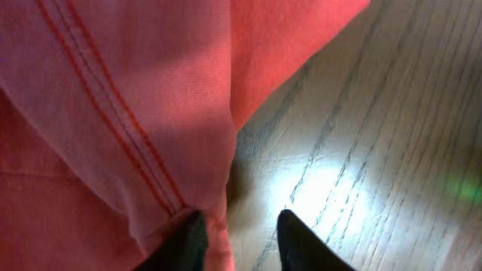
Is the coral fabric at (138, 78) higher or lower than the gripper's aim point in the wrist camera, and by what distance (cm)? Up by 5.4 centimetres.
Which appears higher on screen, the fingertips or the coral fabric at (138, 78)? The coral fabric at (138, 78).
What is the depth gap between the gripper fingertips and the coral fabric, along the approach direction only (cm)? 0.8 centimetres.
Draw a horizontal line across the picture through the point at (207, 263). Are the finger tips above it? Yes.
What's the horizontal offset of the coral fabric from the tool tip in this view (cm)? Left by 3.3 centimetres.
